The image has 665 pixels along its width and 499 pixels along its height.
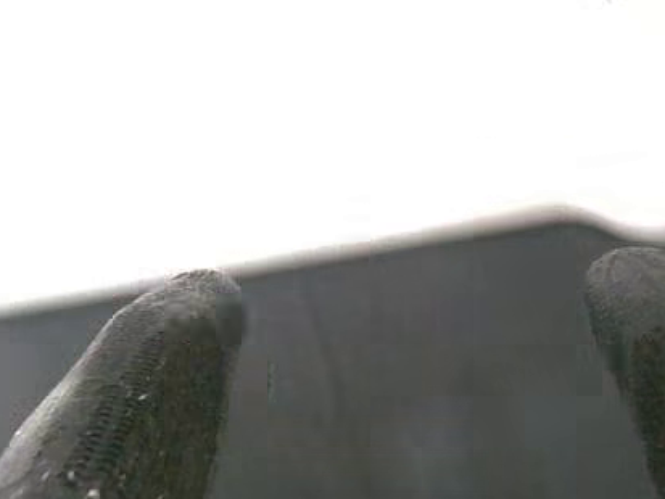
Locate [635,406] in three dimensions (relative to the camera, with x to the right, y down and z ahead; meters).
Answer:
(0.041, 0.021, 0.086)

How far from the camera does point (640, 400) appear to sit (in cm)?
8.4

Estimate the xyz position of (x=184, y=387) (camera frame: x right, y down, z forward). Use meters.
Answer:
(-0.017, 0.016, 0.078)

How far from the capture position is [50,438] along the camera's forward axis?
0.064 meters

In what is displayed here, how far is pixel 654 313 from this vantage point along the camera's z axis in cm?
7.8

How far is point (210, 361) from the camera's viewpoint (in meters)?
0.086

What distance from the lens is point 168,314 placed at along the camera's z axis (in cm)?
8.2

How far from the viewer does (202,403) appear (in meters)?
0.084

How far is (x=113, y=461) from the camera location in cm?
6.4

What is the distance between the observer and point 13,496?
6.0 cm

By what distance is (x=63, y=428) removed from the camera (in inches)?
2.57

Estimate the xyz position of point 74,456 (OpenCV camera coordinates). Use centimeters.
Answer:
(-2.4, 1.9, 6.3)
